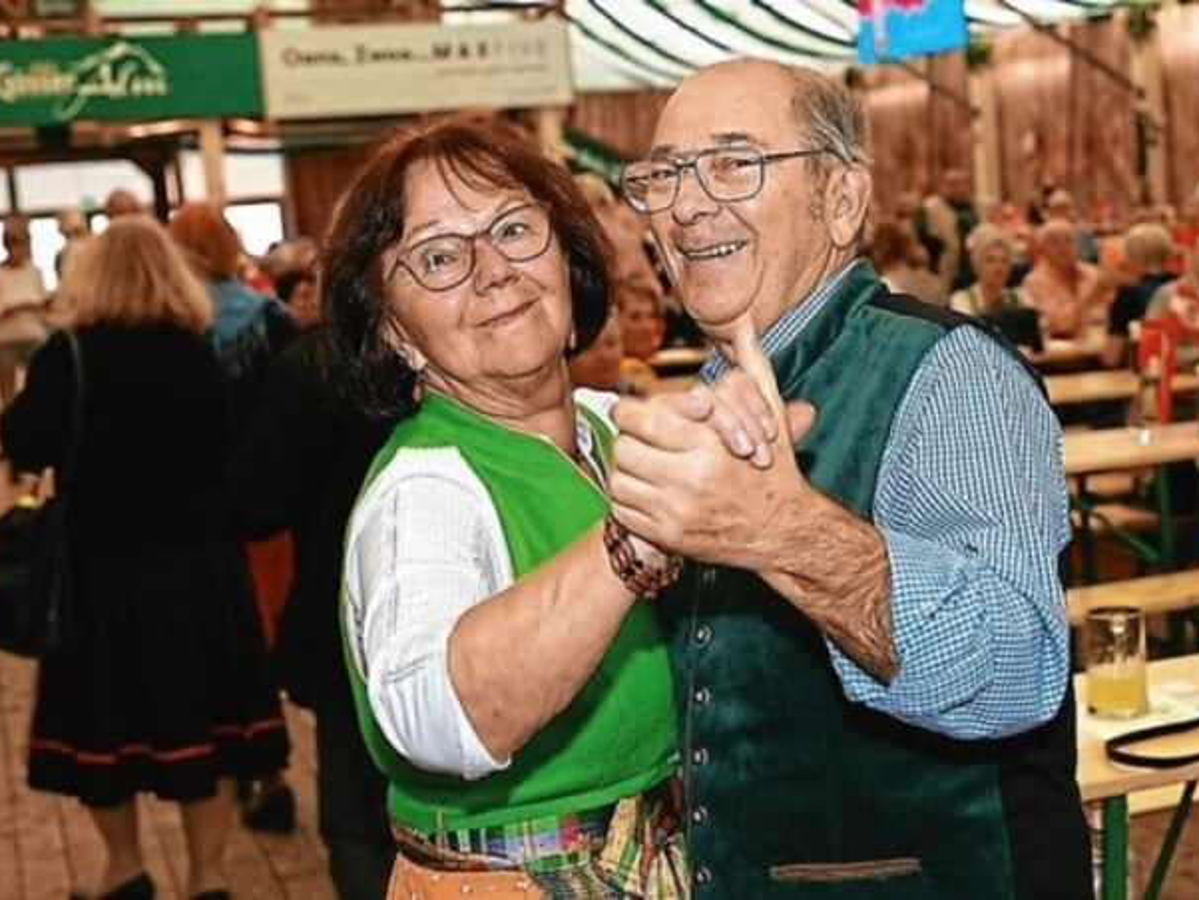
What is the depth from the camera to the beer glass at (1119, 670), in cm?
257.2
